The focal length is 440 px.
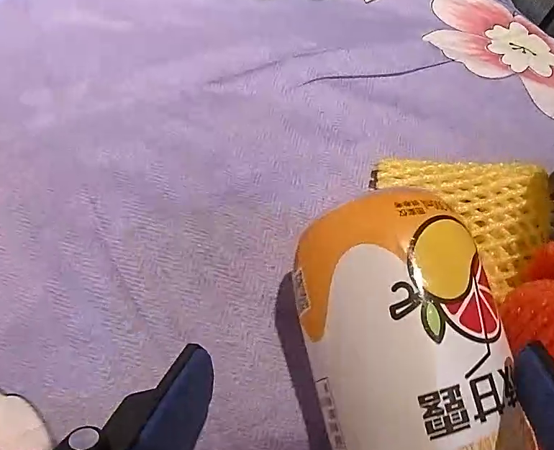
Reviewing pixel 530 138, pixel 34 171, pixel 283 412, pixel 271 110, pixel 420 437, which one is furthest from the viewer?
pixel 530 138

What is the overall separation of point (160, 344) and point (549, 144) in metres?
0.238

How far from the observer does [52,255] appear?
5.83 inches

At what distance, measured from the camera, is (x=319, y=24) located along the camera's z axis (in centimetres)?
26.0

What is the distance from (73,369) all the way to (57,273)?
0.114 ft

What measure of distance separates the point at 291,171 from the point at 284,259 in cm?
4.2

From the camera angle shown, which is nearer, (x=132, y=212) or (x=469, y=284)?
(x=469, y=284)

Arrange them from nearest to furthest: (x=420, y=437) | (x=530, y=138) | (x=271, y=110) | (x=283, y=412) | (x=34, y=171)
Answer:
(x=420, y=437) < (x=283, y=412) < (x=34, y=171) < (x=271, y=110) < (x=530, y=138)

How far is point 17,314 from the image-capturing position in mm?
134

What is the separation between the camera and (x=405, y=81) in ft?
0.781

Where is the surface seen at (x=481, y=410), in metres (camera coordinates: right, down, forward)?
(0.048, 0.046, 0.092)

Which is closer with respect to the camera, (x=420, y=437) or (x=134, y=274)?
(x=420, y=437)

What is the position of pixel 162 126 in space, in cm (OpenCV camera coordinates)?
(-5.2, -4.3, 19.0)

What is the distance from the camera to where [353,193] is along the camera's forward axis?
0.191 meters

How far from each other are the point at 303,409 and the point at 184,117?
0.132 m

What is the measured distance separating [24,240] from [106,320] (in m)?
0.046

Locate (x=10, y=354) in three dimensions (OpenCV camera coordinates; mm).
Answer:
(-93, 42, 126)

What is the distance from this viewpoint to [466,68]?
25.5 cm

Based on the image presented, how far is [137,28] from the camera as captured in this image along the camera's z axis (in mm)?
232

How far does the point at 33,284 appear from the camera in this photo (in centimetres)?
14.1

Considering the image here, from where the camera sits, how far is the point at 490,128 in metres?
0.227

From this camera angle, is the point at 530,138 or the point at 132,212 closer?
the point at 132,212

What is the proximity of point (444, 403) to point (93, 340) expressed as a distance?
0.362ft
